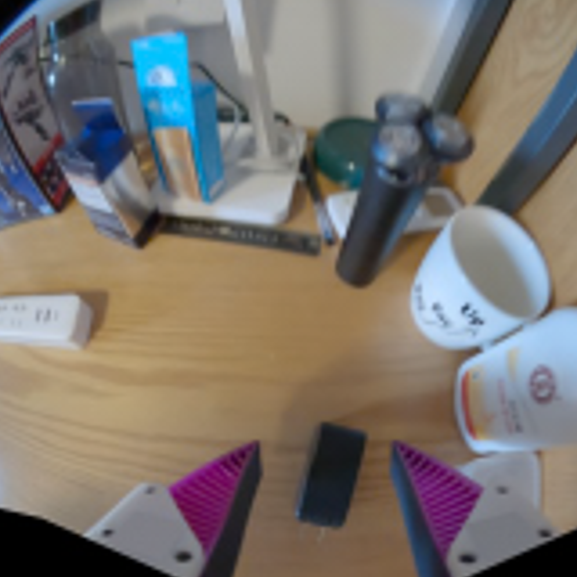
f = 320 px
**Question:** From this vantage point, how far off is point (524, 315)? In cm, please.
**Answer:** It's roughly 16.4 cm from the lens.

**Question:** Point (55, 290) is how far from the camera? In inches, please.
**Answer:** That's 10.2 in.

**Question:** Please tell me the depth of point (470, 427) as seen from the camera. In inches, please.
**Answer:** Approximately 7.5 in.

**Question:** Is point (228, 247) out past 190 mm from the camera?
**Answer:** yes

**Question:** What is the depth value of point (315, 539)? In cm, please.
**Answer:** That's 17.3 cm.

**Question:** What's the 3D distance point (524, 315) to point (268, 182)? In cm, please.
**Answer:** Just about 24.4 cm.

